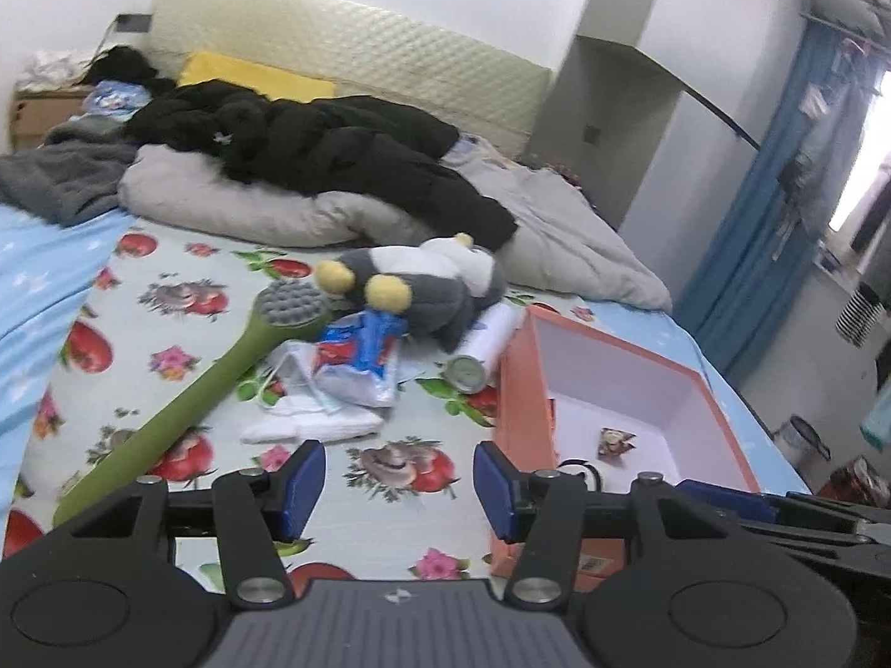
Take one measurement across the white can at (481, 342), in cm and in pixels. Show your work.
True size ≈ 5.2 cm
Endpoints: (469, 333), (499, 357)
Size in the image = √((499 - 469)² + (357 - 333)²) = 38 px
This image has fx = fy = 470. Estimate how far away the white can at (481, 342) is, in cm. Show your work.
Distance = focal length × true size / size in the image = 470 × 5.2 / 38 = 64.3 cm
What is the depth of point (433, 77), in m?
1.819
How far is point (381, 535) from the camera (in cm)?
39.8
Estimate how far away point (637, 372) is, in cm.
62.9
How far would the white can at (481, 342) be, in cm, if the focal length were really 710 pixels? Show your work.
Distance = focal length × true size / size in the image = 710 × 5.2 / 38 = 97.2 cm
